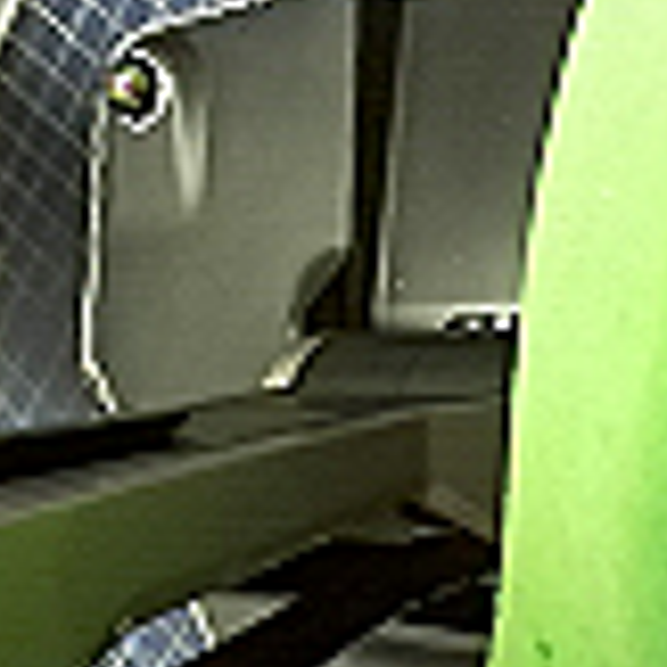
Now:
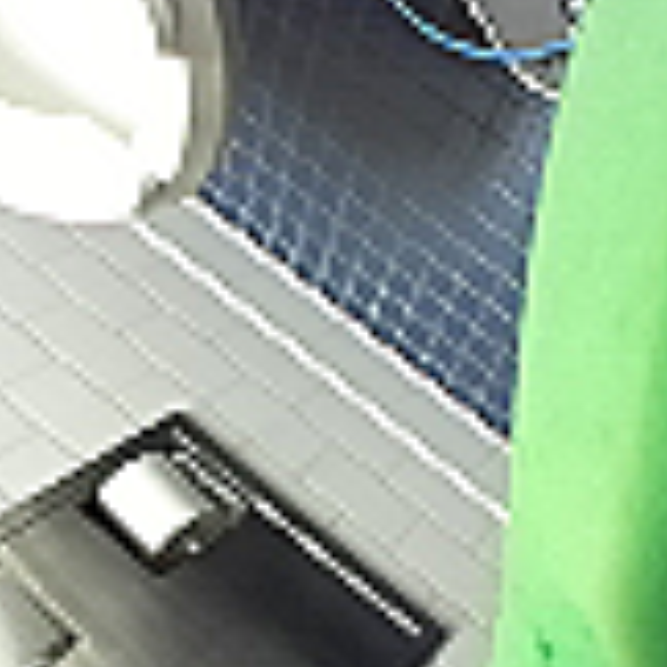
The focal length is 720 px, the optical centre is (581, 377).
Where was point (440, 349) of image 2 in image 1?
out of view
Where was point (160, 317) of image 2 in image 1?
out of view
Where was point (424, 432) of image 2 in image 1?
out of view
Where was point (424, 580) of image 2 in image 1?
out of view
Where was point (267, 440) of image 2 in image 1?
out of view
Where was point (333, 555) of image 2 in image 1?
out of view
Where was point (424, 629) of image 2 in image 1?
out of view
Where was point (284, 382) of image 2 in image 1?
out of view
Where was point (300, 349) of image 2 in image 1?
out of view
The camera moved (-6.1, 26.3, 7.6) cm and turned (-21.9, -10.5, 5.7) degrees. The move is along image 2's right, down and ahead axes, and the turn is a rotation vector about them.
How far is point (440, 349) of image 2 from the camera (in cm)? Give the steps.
Same point in image 1: out of view, so can't triangulate
Depth by eye ≈ 109.2 cm
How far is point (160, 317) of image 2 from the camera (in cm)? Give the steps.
Same point in image 1: out of view, so can't triangulate
Depth by eye ≈ 103.3 cm
